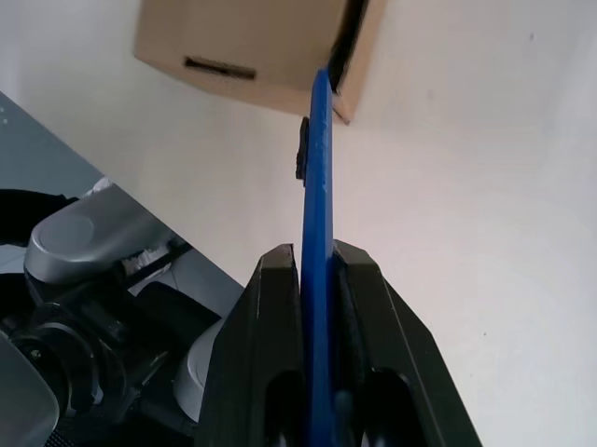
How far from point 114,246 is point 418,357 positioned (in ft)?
1.27

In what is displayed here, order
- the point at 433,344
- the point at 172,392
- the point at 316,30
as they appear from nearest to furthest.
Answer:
the point at 433,344, the point at 316,30, the point at 172,392

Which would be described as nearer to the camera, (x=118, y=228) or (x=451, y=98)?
(x=451, y=98)

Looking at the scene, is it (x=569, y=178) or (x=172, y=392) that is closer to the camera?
(x=569, y=178)

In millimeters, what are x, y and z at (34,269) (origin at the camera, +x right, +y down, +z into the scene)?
(-244, 45, 347)

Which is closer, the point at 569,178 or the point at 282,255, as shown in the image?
the point at 282,255

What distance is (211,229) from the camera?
232 millimetres

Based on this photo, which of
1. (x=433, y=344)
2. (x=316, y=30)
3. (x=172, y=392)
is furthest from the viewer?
(x=172, y=392)

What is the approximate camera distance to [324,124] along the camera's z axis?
104mm

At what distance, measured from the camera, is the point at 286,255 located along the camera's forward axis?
0.08m

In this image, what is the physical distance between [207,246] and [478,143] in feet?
0.54

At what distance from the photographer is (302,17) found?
14.1 centimetres

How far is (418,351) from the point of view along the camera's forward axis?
0.06m

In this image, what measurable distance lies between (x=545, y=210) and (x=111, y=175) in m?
0.26

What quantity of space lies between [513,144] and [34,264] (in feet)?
1.30

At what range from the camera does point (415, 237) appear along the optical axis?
0.19 meters

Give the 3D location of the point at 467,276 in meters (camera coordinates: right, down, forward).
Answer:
(0.090, 0.027, 0.185)

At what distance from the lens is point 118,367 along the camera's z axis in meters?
0.31

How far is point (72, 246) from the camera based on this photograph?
35.6cm

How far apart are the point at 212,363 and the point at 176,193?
0.19m

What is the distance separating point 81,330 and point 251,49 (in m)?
0.28

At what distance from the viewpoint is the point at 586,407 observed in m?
0.17

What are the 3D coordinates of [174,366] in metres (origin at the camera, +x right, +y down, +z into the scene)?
(-0.113, 0.140, 0.354)
